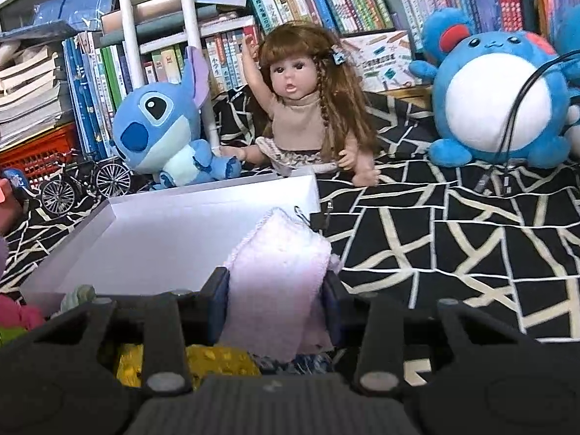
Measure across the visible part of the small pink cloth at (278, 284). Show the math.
True size ≈ 3.2 cm
Opposite edges: (229, 281), (320, 287)
Apparent size = √((320 - 229)² + (287 - 281)²) = 91 px
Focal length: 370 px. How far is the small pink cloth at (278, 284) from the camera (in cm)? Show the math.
Distance from the camera = focal length · true size / apparent size = 370 · 3.2 / 91 = 13.0 cm
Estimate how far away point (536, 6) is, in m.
0.494
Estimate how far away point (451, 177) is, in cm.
43.6
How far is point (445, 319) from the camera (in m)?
0.075
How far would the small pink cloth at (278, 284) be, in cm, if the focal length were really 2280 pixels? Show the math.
Distance from the camera = focal length · true size / apparent size = 2280 · 3.2 / 91 = 80.2 cm
